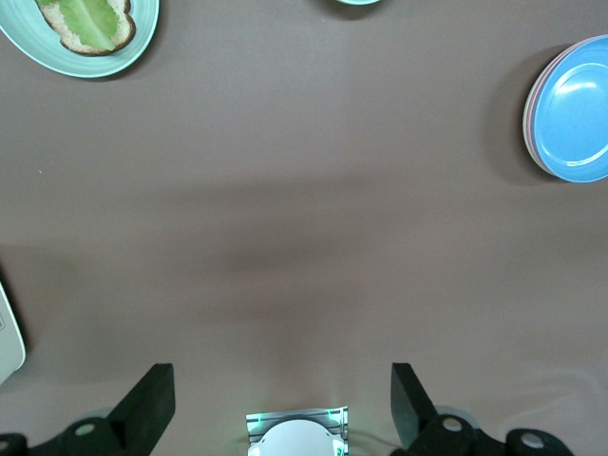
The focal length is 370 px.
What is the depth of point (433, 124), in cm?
54.3
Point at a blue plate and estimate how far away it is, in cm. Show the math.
Position in the image: (573, 110)
Opposite edges: (570, 53), (570, 180)
Span in the image = 180 - 53 = 127 px
Actual span ≈ 18.4 cm
Distance from the camera = focal length × actual span / span in the image = 370 × 18.4 / 127 = 53.6 cm
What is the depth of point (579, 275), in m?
0.651
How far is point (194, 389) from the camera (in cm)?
66.2
